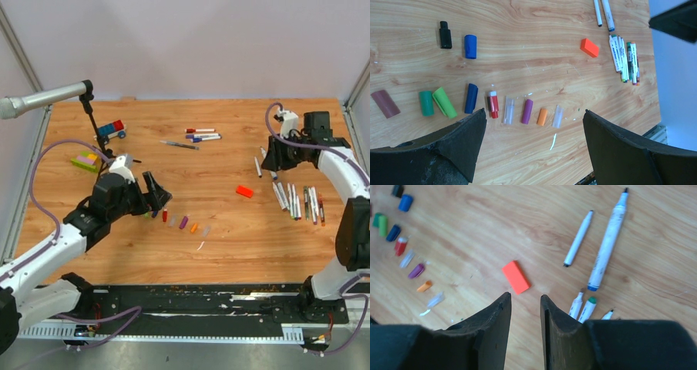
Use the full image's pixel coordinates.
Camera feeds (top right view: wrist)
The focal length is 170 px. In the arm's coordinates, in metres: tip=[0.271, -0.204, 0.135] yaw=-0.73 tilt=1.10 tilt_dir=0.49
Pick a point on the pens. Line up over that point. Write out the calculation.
Pens: pixel (625, 57)
Where the gripper would land: (488, 112)
Gap right in the picture ≈ 0.394 m
Gap up in the picture ≈ 0.162 m
Picture right, in the arm's axes = (cos(yaw), sin(yaw)) = (cos(-0.73), sin(-0.73)) = (0.745, -0.667)
Picture up, in the arm's axes = (-sin(yaw), cos(yaw)) = (0.667, 0.745)
Move = gap right × picture right + gap up × picture up = 0.394 × (0.745, -0.667) + 0.162 × (0.667, 0.745) = (0.402, -0.142) m
Target = tip + move = (0.271, -0.204) + (0.402, -0.142) = (0.673, -0.346) m
Length of the move = √(0.402² + (-0.142)²) = 0.426 m
Lined up to begin with (within 0.02 m)? 0.426 ≥ 0.02, so no
